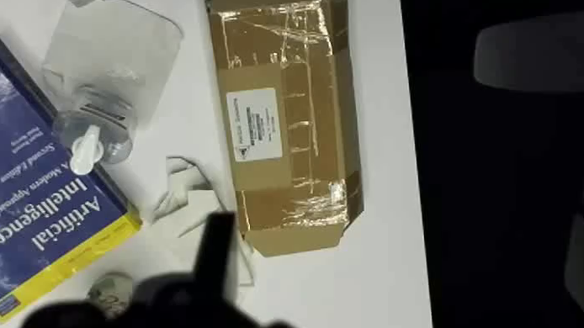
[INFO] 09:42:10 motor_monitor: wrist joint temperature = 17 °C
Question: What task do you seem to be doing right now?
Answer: I seem to be reaching over a cluttered white table, perhaps to pick something up.

Question: I'd like the distance from the camera to pixel x=123, y=223. Use millimeters.
Answer: Close to 663 mm.

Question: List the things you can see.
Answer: Cardboard box, textbook, clear pump bottle, crumpled white material, small round object, white table.

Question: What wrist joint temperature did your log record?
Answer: The log recorded a wrist joint temperature of 17 °C.

Question: Which is the more faraway one, the cardboard box seen at x=289, y=104 or pixel x=360, y=292?
Answer: Pixel x=360, y=292 is deeper.

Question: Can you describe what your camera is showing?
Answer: I see a white table from above with a taped cardboard box, a blue and yellow artificial intelligence textbook, a clear pump bottle and some crumpled white material, with dark blurry gripper parts at the bottom edge.

